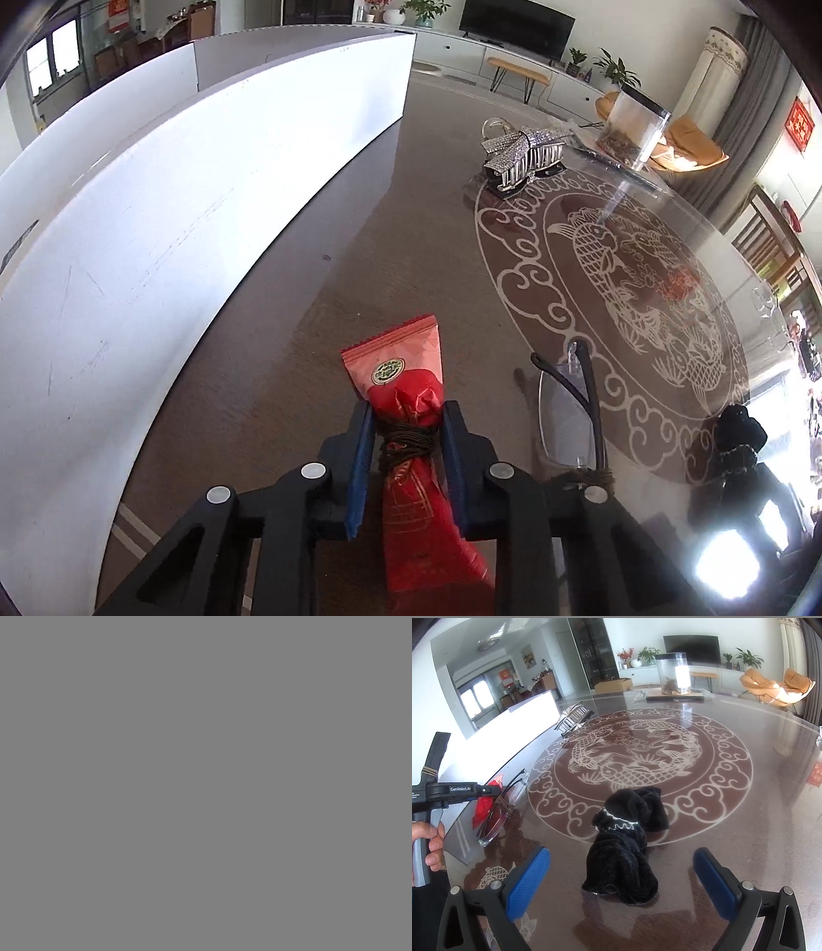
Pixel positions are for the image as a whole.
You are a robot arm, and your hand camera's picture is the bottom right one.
Q: Depth of the surface at column 558, row 869 from the viewer?
a. 26.3 cm b. 51.2 cm c. 13.5 cm
A: c
Q: Depth of the surface at column 579, row 840 from the viewer?
a. 15.4 cm b. 22.7 cm c. 10.5 cm d. 33.3 cm
A: a
Q: Depth of the surface at column 579, row 889 from the viewer?
a. 11.8 cm b. 44.3 cm c. 85.9 cm d. 22.9 cm
A: a
Q: Depth of the surface at column 503, row 684 from the viewer?
a. 395.4 cm b. 813.5 cm c. 192.2 cm d. 93.4 cm
A: a
Q: Depth of the surface at column 743, row 784 from the viewer?
a. 26.6 cm b. 15.2 cm
A: b
Q: Depth of the surface at column 538, row 901 from the viewer?
a. 7.0 cm b. 18.6 cm c. 11.4 cm
A: c
Q: Judging from the image, how far is the surface at column 579, row 889 from the surface at column 743, row 784?
a. 19.6 cm b. 42.0 cm
A: a
